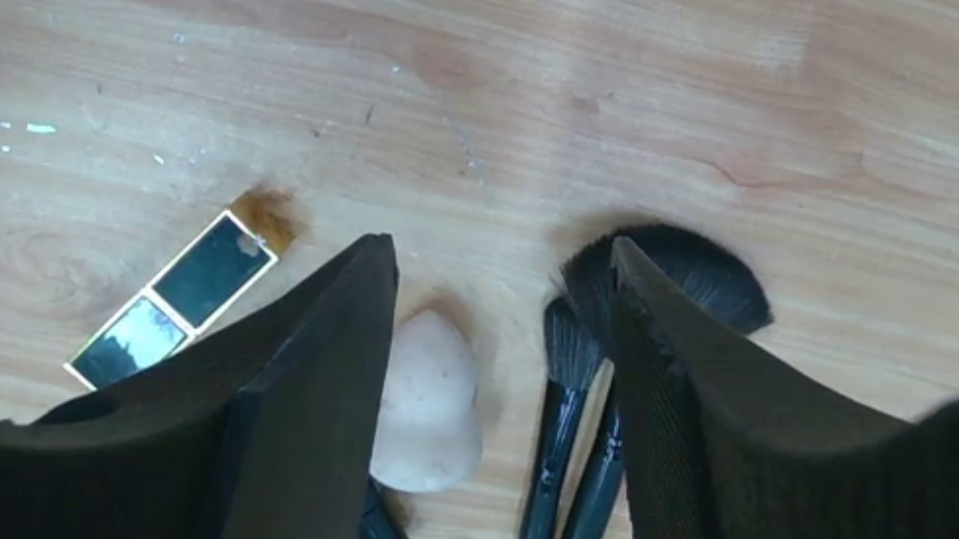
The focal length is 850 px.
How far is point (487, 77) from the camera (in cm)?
27.9
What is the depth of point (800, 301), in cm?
30.1
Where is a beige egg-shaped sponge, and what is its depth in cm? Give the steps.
Pixel: (428, 441)
Endpoints: (421, 492), (449, 323)
Size in pixels = sqrt((449 - 421)^2 + (492 - 323)^2) = 171 px
Actual size: about 5.3 cm
Distance from the camera = focal length * actual size / size in pixels = 850 * 5.3 / 171 = 26.3 cm
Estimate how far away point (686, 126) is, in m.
0.287
